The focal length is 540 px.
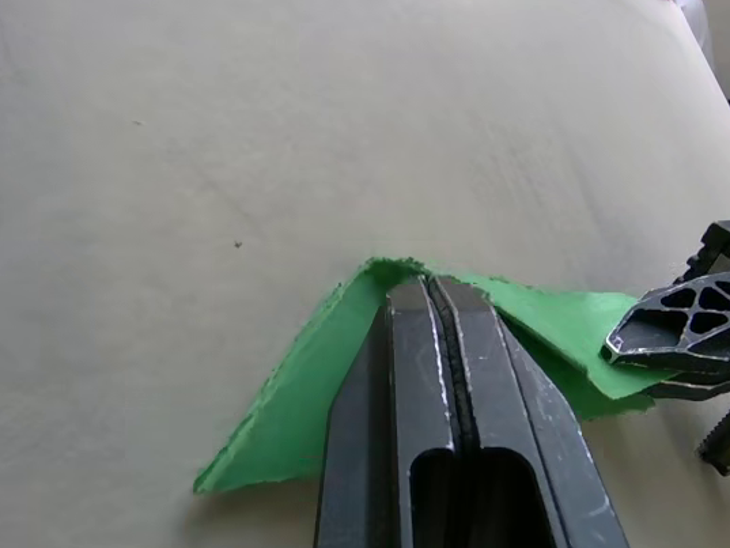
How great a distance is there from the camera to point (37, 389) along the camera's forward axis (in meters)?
0.071

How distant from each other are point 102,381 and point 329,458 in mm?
36

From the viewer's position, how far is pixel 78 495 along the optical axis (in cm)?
7.0

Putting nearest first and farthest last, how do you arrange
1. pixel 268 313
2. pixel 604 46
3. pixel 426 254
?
pixel 268 313, pixel 426 254, pixel 604 46

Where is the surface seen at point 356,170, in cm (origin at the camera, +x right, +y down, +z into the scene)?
(-0.2, -2.4, 12.6)

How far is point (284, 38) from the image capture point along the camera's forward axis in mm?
127

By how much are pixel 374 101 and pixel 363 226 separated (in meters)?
0.040

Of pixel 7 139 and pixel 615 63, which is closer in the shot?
pixel 7 139

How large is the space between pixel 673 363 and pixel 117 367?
0.422 feet

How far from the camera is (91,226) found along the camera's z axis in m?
0.083

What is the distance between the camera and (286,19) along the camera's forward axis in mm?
129

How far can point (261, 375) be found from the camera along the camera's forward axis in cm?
9.1

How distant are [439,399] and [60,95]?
76 millimetres

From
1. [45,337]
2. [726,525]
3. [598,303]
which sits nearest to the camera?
[45,337]

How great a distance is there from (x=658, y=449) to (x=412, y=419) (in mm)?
148

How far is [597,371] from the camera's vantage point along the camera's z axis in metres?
0.124

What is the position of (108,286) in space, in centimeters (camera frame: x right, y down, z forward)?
(-3.8, 0.2, 8.1)

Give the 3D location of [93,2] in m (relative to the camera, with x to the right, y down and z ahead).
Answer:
(-0.049, -0.049, 0.097)

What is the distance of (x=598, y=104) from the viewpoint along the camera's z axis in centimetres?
26.0

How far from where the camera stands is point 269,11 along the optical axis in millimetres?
127

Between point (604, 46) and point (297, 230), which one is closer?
point (297, 230)

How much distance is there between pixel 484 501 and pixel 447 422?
1.0 cm

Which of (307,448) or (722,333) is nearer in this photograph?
(307,448)
